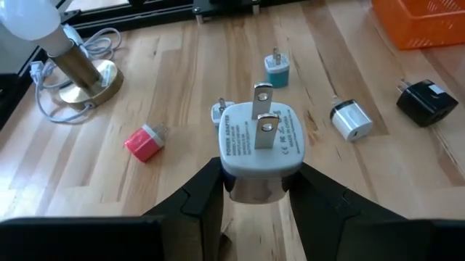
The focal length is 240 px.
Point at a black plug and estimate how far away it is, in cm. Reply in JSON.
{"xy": [426, 101], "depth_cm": 24.0}
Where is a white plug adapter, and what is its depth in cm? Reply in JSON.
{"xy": [259, 138], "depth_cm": 7.4}
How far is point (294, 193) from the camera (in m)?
0.09
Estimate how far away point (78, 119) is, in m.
0.35
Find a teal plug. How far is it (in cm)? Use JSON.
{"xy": [276, 69], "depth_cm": 30.1}
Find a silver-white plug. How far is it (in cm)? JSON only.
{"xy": [351, 119], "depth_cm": 24.5}
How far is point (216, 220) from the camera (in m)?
0.08
